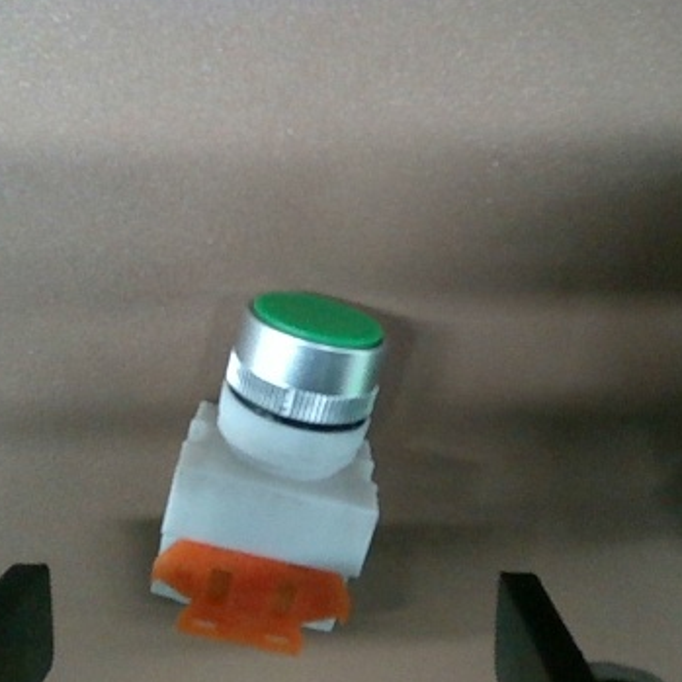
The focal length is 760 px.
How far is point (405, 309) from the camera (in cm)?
14.8
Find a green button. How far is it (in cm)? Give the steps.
Location: (313, 317)
Endpoints: (256, 298), (382, 340)
Size in pixels = √((382 − 256)² + (340 − 298)²) = 133 px
Actual size ≈ 2.4 cm
Depth = focal length × actual size / size in pixels = 760 × 2.4 / 133 = 13.7 cm
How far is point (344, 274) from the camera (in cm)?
14.6
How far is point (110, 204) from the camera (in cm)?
14.2
